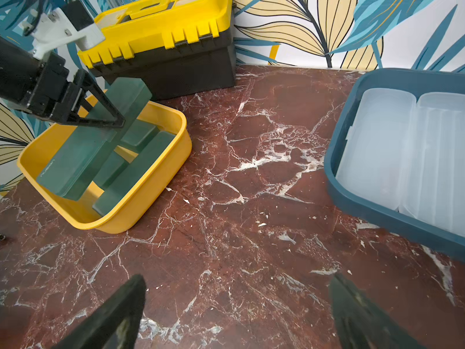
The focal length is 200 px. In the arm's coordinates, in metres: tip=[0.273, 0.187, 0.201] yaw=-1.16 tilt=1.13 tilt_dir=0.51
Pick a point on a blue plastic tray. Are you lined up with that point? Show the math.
Blue plastic tray: at (383, 217)
Spot straight below the gripper: (266, 315)
Offset right in the image ≈ 0.140 m
Offset up in the image ≈ 0.080 m
Image right, in the arm's axes = (cos(yaw), sin(yaw)) = (cos(-1.16), sin(-1.16)) = (0.399, -0.917)
Image up, in the arm's axes = (-sin(yaw), cos(yaw)) = (0.917, 0.399)
Move = offset right · image right + offset up · image up = 0.140 · (0.399, -0.917) + 0.080 · (0.917, 0.399) = (0.129, -0.096) m
New position = tip + move = (0.273, 0.187) + (0.129, -0.096) = (0.402, 0.091) m
Distance to move = √(0.129² + (-0.096)²) = 0.161 m
Lined up (within 0.02 m)? 0.161 ≥ 0.02, so no
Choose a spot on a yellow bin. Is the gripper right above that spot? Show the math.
Yellow bin: at (148, 184)
Spot straight below the gripper: (266, 315)
Offset right in the image ≈ -0.175 m
Offset up in the image ≈ 0.164 m
Image right, in the arm's axes = (cos(yaw), sin(yaw)) = (cos(-1.16), sin(-1.16)) = (0.399, -0.917)
Image up, in the arm's axes = (-sin(yaw), cos(yaw)) = (0.917, 0.399)
Move = offset right · image right + offset up · image up = -0.175 · (0.399, -0.917) + 0.164 · (0.917, 0.399) = (0.081, 0.226) m
New position = tip + move = (0.273, 0.187) + (0.081, 0.226) = (0.354, 0.413) m
Distance to move = √(0.081² + 0.226²) = 0.240 m
Lined up (within 0.02 m)? 0.240 ≥ 0.02, so no
